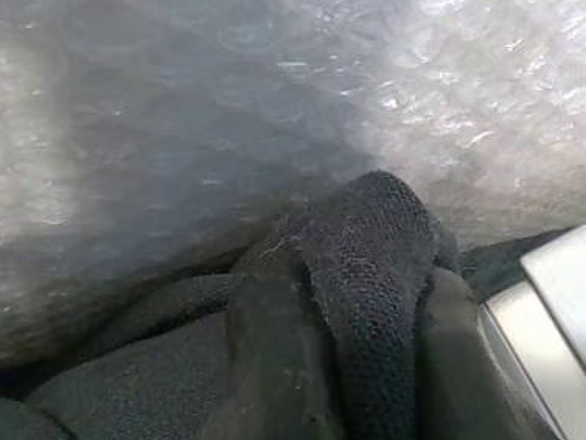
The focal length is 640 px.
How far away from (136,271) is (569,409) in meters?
0.07

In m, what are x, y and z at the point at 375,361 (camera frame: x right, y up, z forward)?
(0.009, -0.015, 0.067)

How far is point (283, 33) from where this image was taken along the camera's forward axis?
76 millimetres

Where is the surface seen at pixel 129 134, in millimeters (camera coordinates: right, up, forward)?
(-21, 11, 81)

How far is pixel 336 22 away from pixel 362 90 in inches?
0.49

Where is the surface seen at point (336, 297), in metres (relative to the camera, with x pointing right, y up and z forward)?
(0.005, -0.009, 0.076)

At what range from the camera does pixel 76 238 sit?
0.309 feet

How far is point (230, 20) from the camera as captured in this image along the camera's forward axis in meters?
0.07

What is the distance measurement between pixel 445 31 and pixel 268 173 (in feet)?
0.10

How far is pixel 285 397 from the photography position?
0.204 ft

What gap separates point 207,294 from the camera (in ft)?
0.33

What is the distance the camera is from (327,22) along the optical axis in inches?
3.05

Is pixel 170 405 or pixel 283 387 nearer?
pixel 283 387

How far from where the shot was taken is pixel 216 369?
8.8 centimetres

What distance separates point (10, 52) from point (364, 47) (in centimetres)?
4.3

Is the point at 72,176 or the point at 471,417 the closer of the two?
the point at 471,417

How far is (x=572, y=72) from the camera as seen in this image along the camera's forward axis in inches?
4.22

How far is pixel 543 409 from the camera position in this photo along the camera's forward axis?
0.09 meters

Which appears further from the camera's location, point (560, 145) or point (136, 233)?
point (560, 145)

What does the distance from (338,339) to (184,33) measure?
3.9cm

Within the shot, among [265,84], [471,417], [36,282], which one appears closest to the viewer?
[471,417]

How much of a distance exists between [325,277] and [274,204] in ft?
0.07

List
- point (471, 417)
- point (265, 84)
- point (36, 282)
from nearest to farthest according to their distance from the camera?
point (471, 417)
point (265, 84)
point (36, 282)
